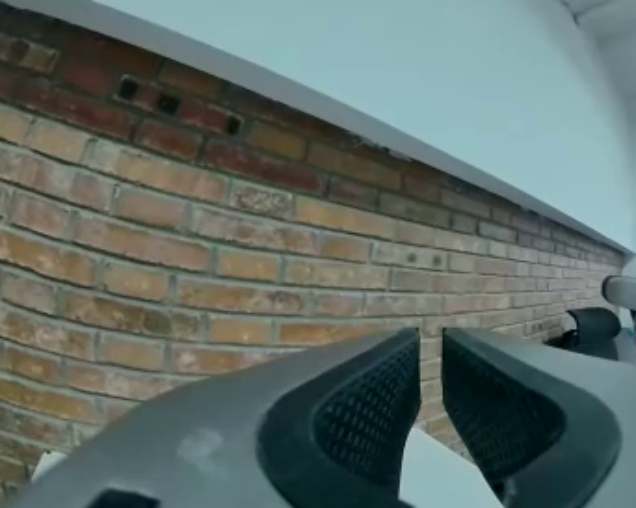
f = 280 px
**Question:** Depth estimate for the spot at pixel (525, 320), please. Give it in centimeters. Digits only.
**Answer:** 88.4

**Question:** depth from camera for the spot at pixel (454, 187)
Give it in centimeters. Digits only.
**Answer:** 69.8

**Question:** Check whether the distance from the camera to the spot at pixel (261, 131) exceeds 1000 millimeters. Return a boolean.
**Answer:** false

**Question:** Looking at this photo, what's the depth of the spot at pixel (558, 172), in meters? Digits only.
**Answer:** 0.728

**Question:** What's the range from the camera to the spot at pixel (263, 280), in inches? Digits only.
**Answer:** 21.4

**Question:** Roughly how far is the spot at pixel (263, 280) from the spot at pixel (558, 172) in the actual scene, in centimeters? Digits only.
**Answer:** 102.2

